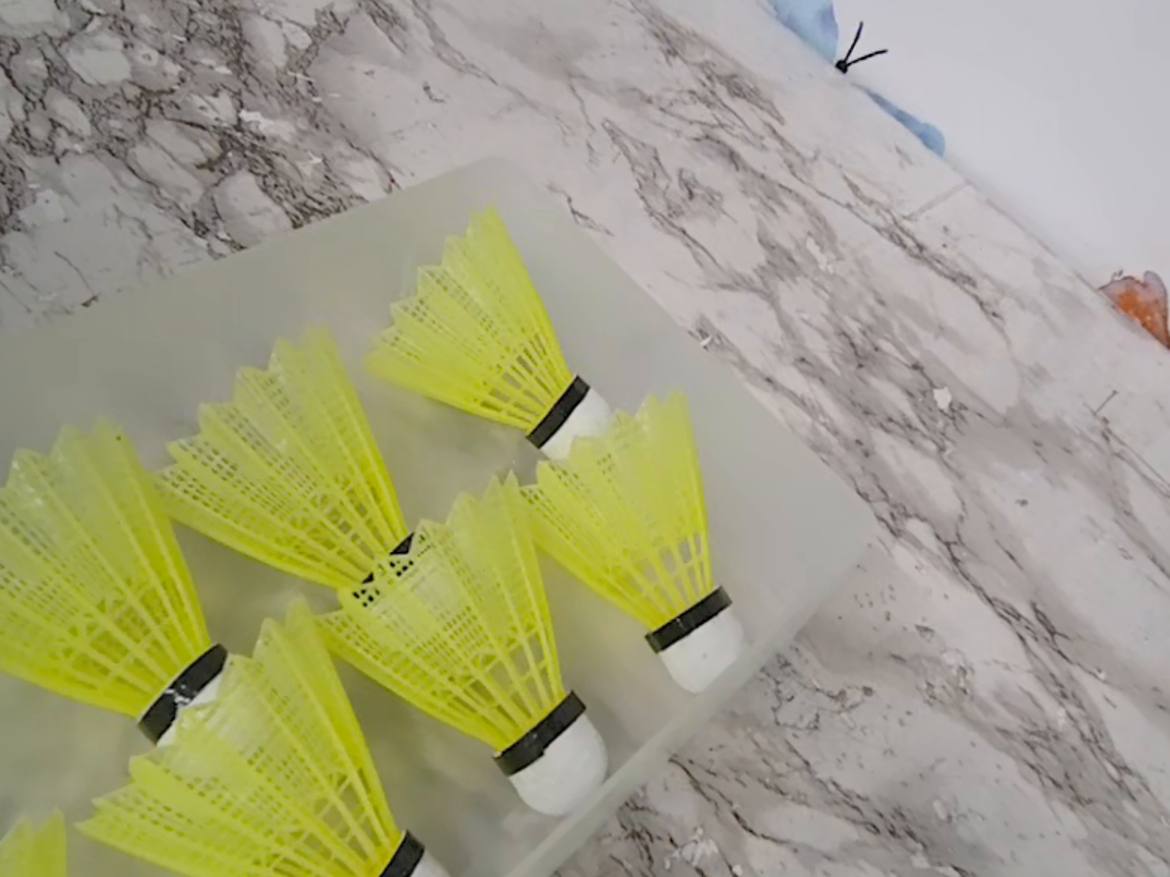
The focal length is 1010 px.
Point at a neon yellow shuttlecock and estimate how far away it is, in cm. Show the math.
Pixel: (439, 626)
Opposite edges: (408, 548), (604, 753)
Apparent size = sqrt((604 - 408)^2 + (753 - 548)^2) = 284 px
Real size ≈ 6.9 cm
Depth = focal length * real size / apparent size = 1010 * 6.9 / 284 = 24.5 cm
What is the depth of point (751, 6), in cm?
55.0
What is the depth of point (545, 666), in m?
0.253
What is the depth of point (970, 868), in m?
0.299
